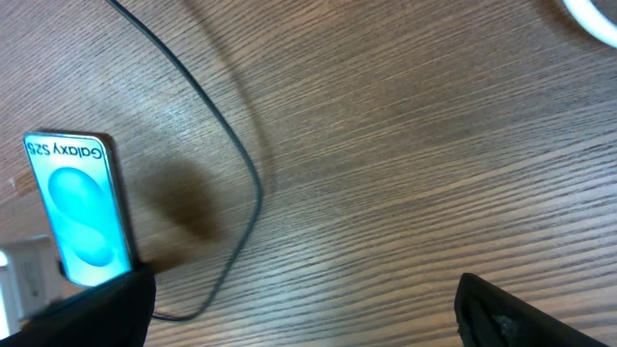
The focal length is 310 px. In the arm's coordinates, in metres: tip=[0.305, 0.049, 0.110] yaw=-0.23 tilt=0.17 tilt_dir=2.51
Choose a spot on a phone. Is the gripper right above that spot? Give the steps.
Phone: pixel (71, 157)
Going straight down, the gripper lands at: (335, 161)
Offset right in the picture ≈ -0.203 m
Offset up in the picture ≈ -0.010 m
Picture right, in the arm's axes = (cos(yaw), sin(yaw)) = (cos(-0.23), sin(-0.23)) = (0.974, -0.228)
Picture up, in the arm's axes = (-sin(yaw), cos(yaw)) = (0.228, 0.974)
Move = offset right × picture right + offset up × picture up = -0.203 × (0.974, -0.228) + (-0.010) × (0.228, 0.974) = (-0.200, 0.037) m
New position = tip + move = (0.305, 0.049) + (-0.200, 0.037) = (0.105, 0.086) m
Distance to move = √((-0.200)² + 0.037²) = 0.203 m
Lined up (within 0.02 m)? 0.203 ≥ 0.02, so no
